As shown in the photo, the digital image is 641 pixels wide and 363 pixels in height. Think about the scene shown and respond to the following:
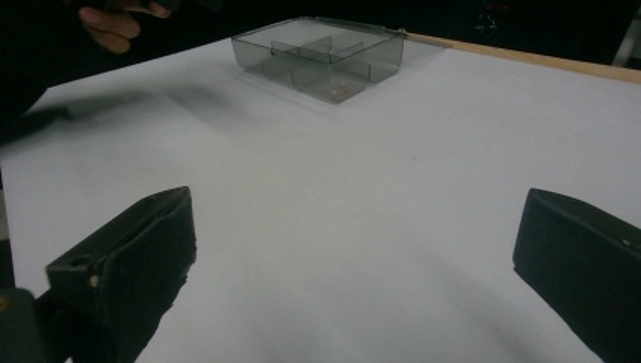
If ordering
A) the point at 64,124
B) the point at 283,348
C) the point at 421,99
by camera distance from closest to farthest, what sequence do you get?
the point at 283,348, the point at 421,99, the point at 64,124

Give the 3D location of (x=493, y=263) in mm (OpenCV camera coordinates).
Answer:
(93, 45, 176)

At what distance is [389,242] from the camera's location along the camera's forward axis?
194 millimetres

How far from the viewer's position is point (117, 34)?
321mm

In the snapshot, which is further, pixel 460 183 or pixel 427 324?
pixel 460 183

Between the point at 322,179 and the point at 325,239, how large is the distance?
0.059m

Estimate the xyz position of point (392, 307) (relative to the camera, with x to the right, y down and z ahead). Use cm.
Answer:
(3.6, 6.2, 16.2)

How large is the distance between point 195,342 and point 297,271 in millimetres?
60

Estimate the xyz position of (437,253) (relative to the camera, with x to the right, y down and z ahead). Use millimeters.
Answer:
(66, 41, 185)

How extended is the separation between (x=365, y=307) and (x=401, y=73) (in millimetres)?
308

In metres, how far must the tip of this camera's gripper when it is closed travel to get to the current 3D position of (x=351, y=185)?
0.127

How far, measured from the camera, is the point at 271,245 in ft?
0.656

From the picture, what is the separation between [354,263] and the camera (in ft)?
0.606

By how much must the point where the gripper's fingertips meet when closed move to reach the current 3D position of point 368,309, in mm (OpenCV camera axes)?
(15, 57, 50)

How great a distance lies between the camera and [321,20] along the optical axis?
457mm

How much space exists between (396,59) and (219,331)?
0.334 meters

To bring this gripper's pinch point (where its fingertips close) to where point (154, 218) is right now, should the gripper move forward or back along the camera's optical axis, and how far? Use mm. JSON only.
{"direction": "back", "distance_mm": 42}

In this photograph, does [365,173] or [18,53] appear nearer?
[365,173]

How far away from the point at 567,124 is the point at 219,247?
294 mm

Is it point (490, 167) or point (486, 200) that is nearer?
point (486, 200)

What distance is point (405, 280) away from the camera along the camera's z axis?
0.568 ft

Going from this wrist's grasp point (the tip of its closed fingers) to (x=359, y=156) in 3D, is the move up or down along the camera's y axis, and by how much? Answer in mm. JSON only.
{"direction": "up", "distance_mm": 26}

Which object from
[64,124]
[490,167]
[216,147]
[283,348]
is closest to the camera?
[283,348]

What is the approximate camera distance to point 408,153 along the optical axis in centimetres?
26.2

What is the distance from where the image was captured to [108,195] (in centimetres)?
25.4

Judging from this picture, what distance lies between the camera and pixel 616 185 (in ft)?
0.703

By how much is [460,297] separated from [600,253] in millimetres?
104
